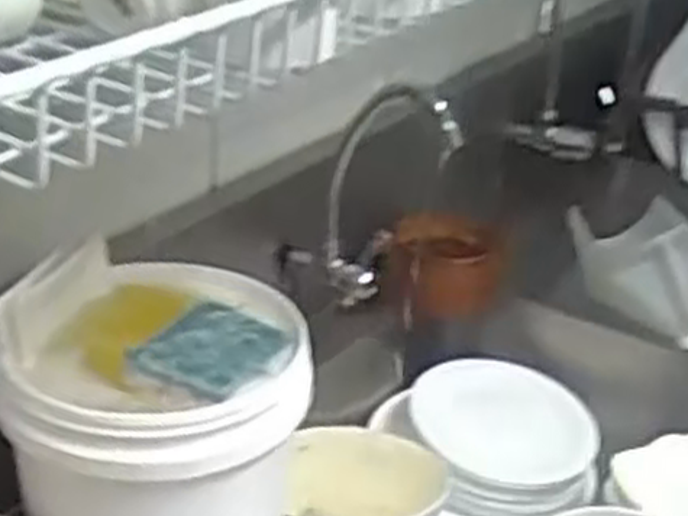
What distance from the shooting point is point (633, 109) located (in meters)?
1.602

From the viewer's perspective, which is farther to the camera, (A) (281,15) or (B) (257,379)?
(B) (257,379)

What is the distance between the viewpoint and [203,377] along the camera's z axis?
732 mm

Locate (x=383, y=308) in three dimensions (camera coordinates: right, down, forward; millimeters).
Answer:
(39, 52, 1165)

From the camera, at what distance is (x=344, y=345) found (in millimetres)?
1203

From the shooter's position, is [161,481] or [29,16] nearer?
[29,16]

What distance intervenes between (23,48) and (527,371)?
0.840 metres

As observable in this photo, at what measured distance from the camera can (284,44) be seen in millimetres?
534

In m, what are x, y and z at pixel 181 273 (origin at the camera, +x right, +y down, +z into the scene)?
(-0.124, 0.011, 0.858)

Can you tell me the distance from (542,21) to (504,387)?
0.453 m

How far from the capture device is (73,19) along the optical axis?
58.7 centimetres

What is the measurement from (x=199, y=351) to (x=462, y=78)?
2.883ft

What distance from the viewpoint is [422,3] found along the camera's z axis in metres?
0.680

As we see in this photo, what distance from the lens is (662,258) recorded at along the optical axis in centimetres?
133.5

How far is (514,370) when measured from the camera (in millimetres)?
1275

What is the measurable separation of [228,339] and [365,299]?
0.380m

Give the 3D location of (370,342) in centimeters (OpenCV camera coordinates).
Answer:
(2.7, 9.1, 120.7)

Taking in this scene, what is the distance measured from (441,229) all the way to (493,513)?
321 mm

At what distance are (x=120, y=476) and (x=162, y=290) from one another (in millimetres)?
192

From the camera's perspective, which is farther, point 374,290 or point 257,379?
point 374,290

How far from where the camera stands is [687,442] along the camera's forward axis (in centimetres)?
112.9

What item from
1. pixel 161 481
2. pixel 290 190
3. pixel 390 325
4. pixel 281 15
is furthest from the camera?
pixel 390 325

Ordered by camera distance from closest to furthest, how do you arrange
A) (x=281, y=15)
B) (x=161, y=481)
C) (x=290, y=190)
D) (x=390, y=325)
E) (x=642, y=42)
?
1. (x=281, y=15)
2. (x=161, y=481)
3. (x=290, y=190)
4. (x=390, y=325)
5. (x=642, y=42)
